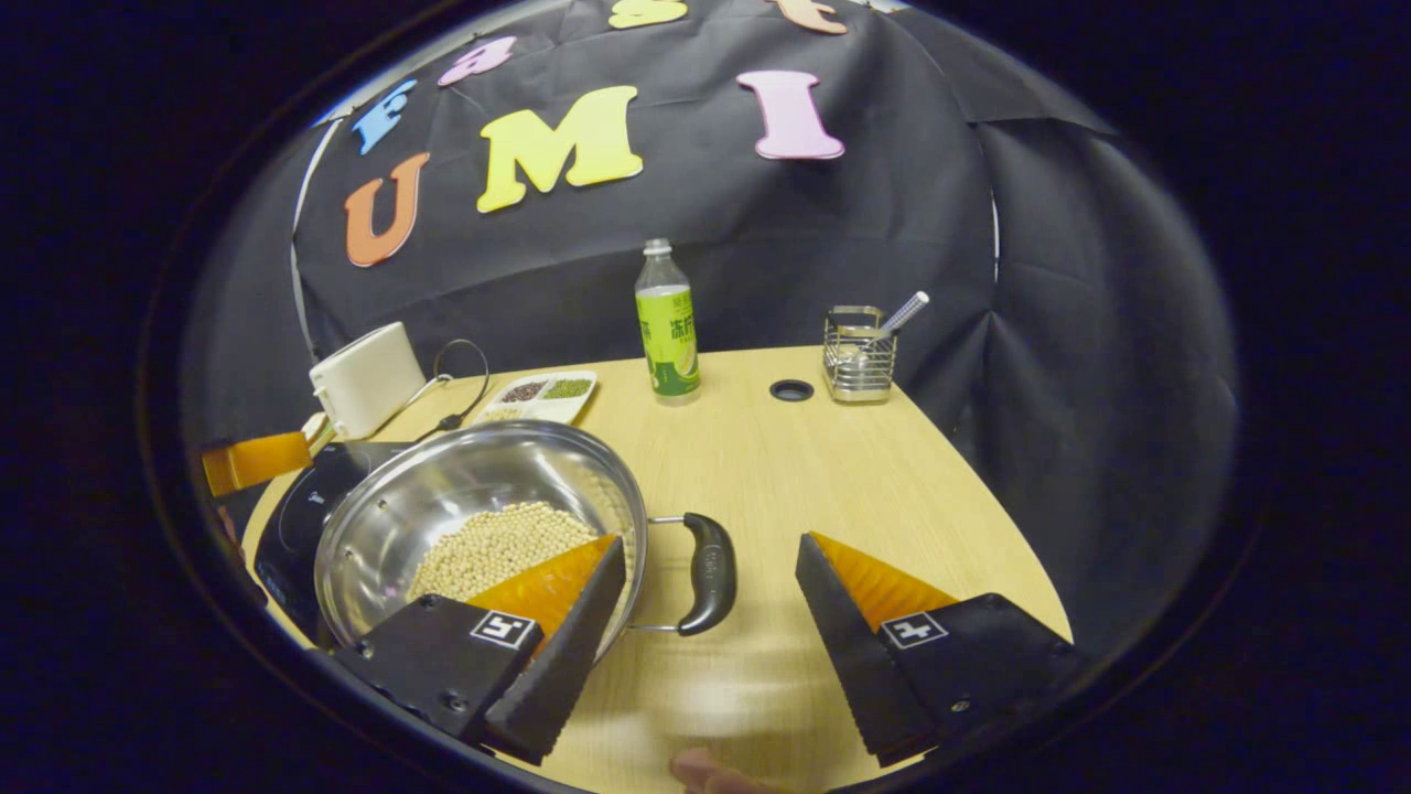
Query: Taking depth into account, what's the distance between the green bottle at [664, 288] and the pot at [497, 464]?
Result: 257 mm
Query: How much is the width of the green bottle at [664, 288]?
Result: 58 mm
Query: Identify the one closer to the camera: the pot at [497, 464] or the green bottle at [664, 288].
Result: The pot
